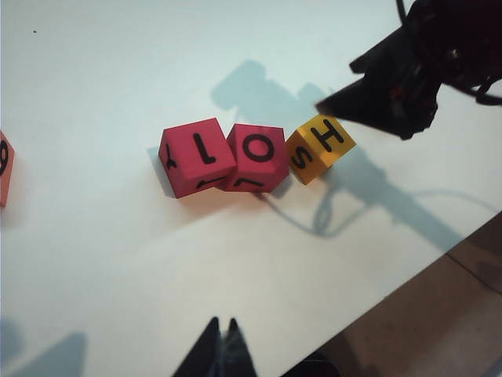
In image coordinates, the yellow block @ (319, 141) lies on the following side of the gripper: right.
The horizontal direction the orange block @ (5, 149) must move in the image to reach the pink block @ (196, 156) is right.
